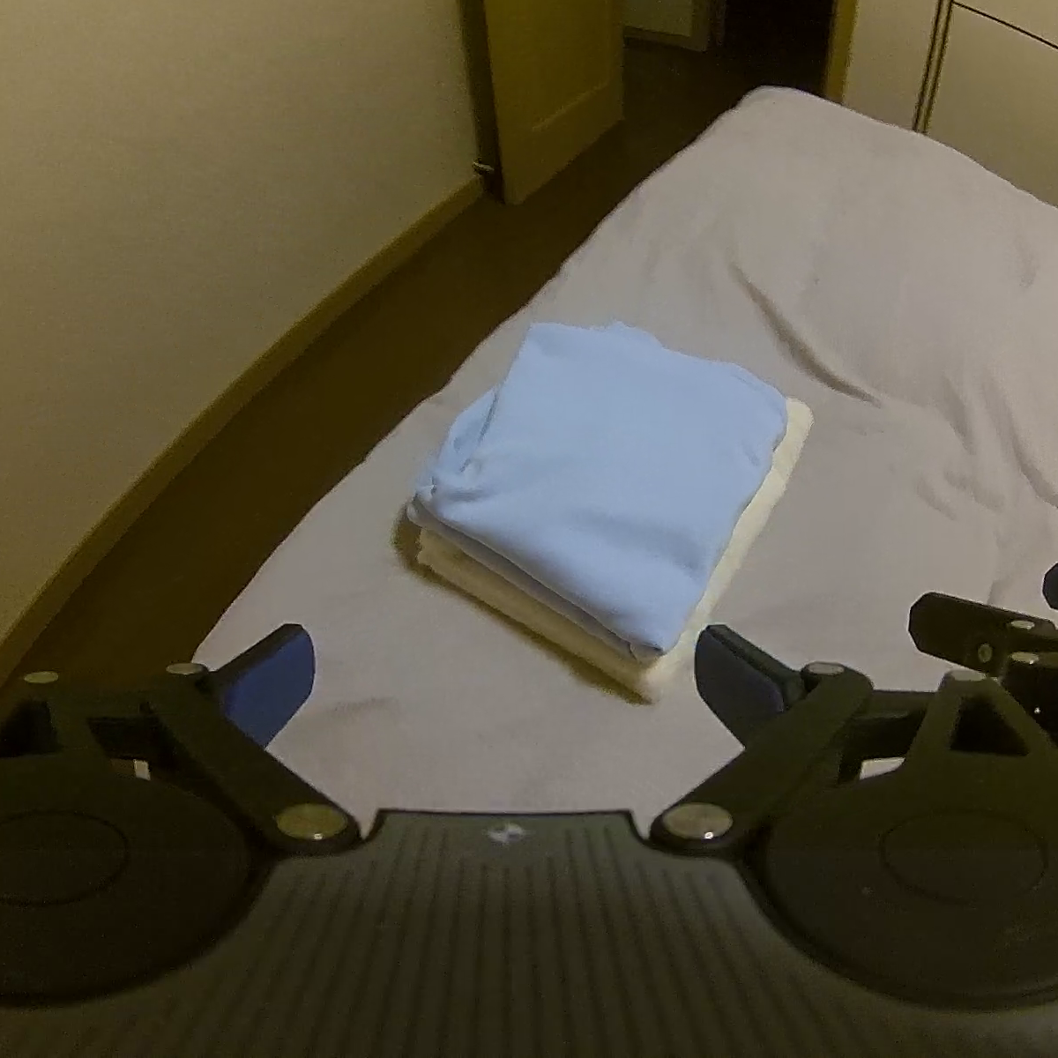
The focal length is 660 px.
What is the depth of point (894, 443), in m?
0.577
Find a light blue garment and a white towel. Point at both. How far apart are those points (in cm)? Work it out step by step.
Light blue garment: pixel (607, 474), depth ≈ 46.9 cm
White towel: pixel (647, 677), depth ≈ 44.4 cm
Offset in the image plane ≈ 14.5 cm
Depth offset = 46.9 - 44.4 = 2.5 cm
Straight-line distance = sqrt(offset in the image plane^2 + depth offset^2) = sqrt(14.5^2 + 2.5^2) = 14.7 cm
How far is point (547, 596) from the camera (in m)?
0.448
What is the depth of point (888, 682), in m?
0.464
